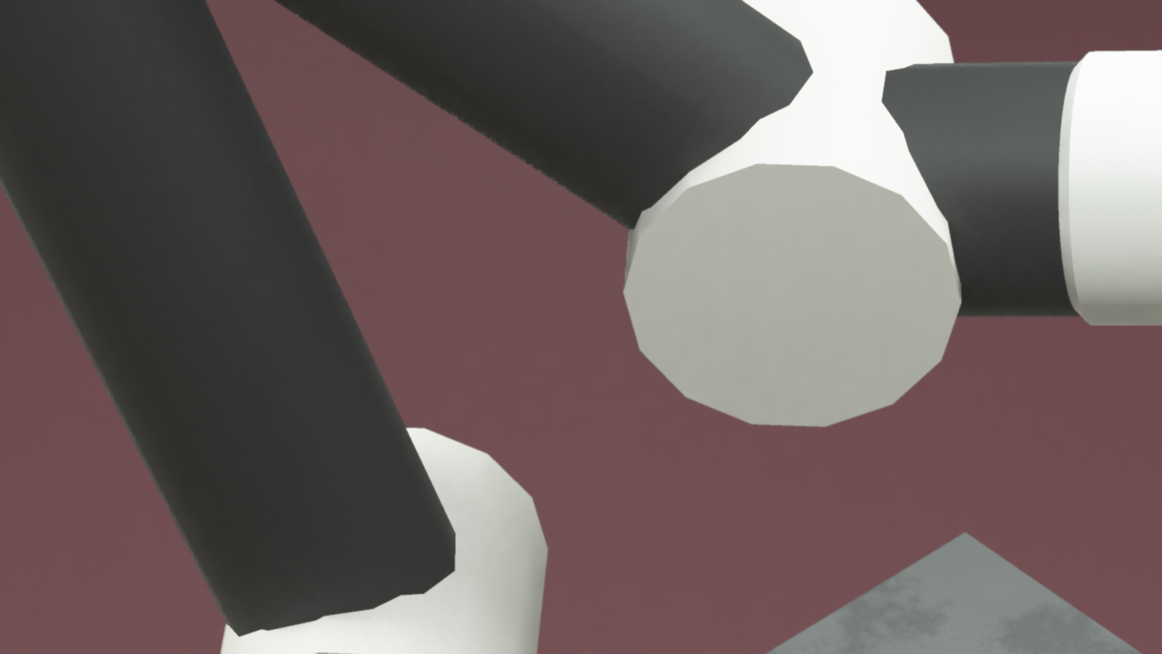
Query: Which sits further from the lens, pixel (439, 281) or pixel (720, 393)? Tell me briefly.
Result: It's pixel (439, 281).
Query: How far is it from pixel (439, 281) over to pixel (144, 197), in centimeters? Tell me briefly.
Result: Somewhere around 173.4 centimetres.
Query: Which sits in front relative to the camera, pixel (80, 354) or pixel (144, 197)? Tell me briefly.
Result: Should be pixel (144, 197).
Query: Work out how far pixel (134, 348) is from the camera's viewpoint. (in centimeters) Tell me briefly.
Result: Roughly 108.1 centimetres.
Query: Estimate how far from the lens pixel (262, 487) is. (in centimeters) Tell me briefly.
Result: Around 110.3 centimetres.
